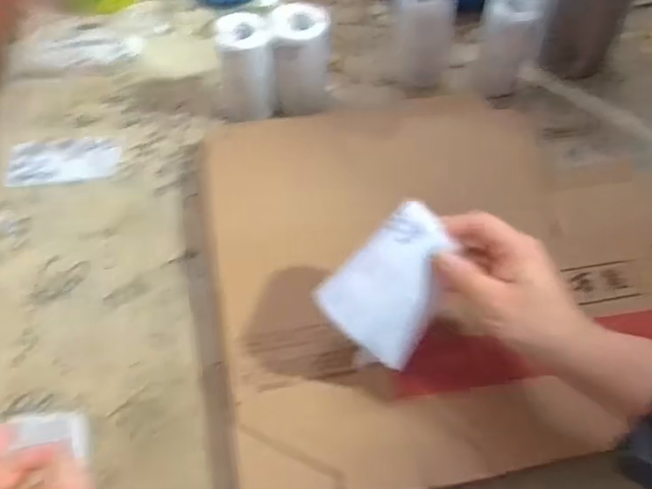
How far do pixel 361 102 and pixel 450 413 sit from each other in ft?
1.139

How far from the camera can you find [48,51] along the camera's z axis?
694 millimetres

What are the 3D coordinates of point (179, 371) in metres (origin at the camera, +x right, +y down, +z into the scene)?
(-0.118, 0.102, 0.509)

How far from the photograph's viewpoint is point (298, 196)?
533 millimetres

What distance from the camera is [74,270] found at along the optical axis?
1.824ft

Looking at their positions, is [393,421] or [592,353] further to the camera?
[393,421]

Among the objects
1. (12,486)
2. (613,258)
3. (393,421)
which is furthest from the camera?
(613,258)

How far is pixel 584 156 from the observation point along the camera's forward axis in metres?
0.629

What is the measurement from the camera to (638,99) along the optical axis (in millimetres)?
680

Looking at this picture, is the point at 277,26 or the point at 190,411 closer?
the point at 190,411

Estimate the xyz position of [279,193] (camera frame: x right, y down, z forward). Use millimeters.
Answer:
(-40, -44, 534)

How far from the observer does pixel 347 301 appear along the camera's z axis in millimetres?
425

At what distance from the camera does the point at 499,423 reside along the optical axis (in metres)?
0.457

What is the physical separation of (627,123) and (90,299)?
1.803ft

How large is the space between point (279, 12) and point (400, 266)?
0.312 m

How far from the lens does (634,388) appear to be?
1.202 ft

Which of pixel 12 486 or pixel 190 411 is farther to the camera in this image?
pixel 190 411

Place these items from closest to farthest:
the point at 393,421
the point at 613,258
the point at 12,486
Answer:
the point at 12,486
the point at 393,421
the point at 613,258

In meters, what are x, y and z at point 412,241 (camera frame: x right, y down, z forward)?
(0.057, -0.002, 0.410)

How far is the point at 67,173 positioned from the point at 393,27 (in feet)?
1.155

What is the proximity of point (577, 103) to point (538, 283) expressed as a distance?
0.355 meters

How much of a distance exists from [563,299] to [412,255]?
10.0 cm

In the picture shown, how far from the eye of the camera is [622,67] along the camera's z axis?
688 mm
